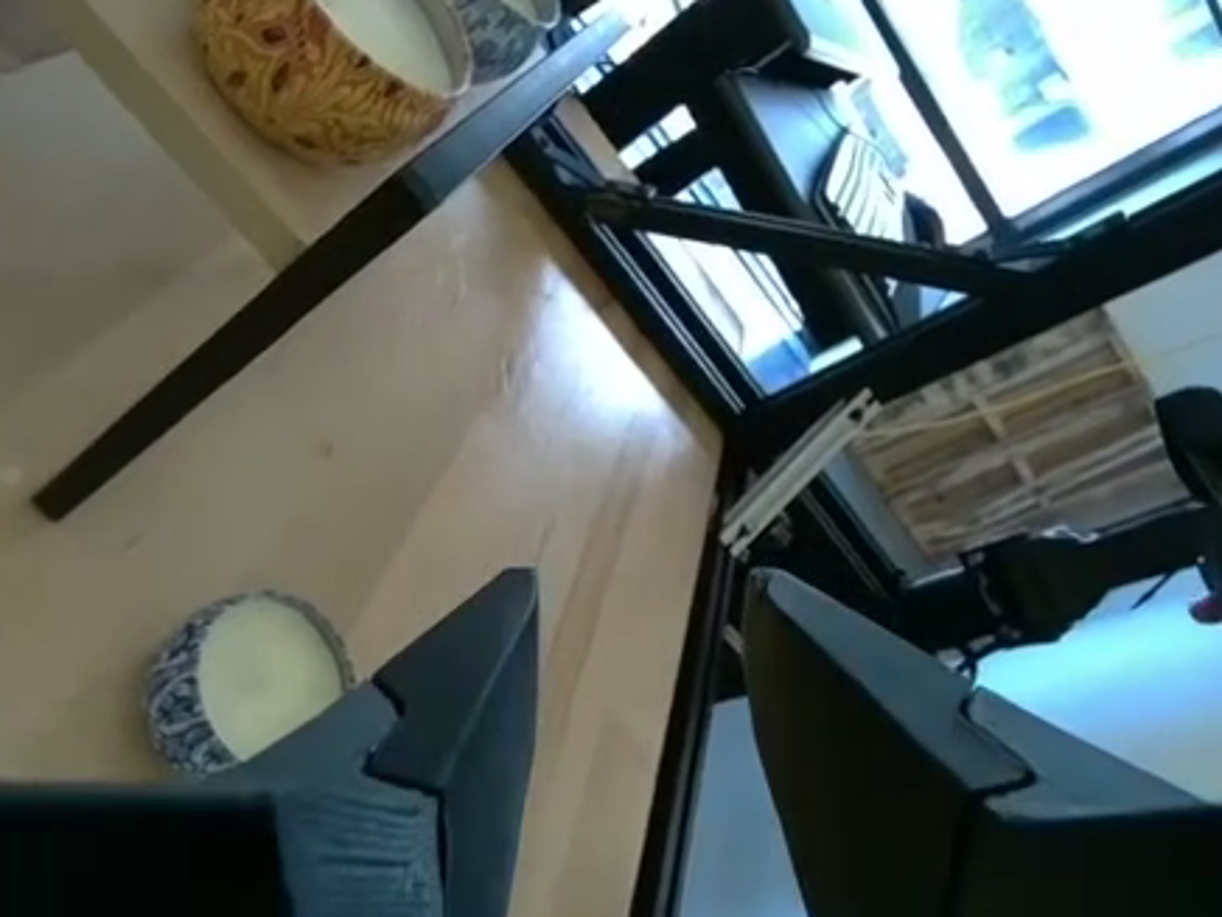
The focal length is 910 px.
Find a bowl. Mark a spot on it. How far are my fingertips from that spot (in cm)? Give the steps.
Where the fingertips would meet: pixel (639, 608), depth ≈ 11.0 cm
Bowl: pixel (326, 21), depth ≈ 18.0 cm
Forward = object depth − fingertip depth = 18.0 − 11.0 = 7.0 cm
Right of the fingertips ≈ -5.6 cm
Down from the fingertips ≈ -10.4 cm
Total distance = √(forward² + right² + down²) = √(7.0² + (-5.6)² + (-10.4)²) = 13.7 cm
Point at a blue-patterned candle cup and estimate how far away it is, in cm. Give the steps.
Position in the image: (250, 668)
Edges: (152, 730), (325, 620)
Apparent size = √((325 − 152)² + (730 − 620)²) = 205 px
True size ≈ 6.2 cm
Depth = focal length × true size / apparent size = 910 × 6.2 / 205 = 27.5 cm
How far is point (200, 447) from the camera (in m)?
0.335
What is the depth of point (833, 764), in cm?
7.9
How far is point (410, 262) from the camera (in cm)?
48.4
